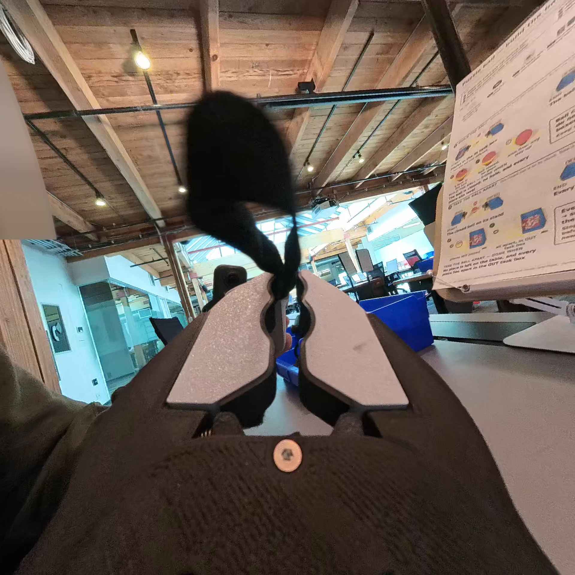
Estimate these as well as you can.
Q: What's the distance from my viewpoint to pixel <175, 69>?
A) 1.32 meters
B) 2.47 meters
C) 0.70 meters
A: B)
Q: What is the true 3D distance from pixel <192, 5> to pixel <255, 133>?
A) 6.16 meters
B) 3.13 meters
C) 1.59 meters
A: B)
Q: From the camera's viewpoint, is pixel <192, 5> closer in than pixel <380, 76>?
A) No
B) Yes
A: B)
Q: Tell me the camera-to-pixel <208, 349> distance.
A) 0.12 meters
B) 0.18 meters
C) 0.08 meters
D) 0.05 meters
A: C)
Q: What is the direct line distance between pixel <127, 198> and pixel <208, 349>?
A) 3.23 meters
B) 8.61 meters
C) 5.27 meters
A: C)
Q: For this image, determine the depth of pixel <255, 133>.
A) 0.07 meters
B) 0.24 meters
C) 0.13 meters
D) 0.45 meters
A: A)
